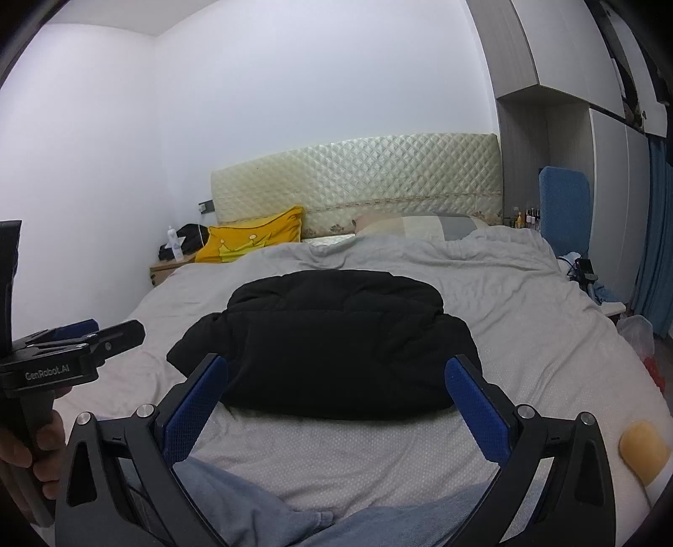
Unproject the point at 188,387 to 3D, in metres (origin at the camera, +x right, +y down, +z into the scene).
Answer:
(-0.055, 0.040, 0.080)

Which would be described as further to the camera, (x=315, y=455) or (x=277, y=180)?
(x=277, y=180)

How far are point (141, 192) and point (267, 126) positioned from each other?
0.933 meters

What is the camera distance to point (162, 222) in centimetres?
149.4

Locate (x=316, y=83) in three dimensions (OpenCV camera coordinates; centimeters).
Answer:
(-10.1, -108.7, 112.0)

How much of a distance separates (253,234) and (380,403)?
3.852 ft

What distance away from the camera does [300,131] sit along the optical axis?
1261 millimetres

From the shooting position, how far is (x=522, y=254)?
2.474 feet

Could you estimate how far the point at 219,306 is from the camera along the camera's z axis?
78.6 centimetres

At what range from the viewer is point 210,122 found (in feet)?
4.219

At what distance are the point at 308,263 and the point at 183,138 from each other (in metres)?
1.377

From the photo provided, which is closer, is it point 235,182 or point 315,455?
point 315,455

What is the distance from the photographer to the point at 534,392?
313 millimetres

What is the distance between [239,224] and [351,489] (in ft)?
4.714

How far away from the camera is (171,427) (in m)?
0.060

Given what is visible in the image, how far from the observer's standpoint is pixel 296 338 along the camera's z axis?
1.277 ft

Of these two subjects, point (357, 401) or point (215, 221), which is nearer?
point (357, 401)

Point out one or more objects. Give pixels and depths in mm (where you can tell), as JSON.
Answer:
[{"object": "blue chair", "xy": [564, 206]}, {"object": "jacket", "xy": [332, 349], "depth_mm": 377}]
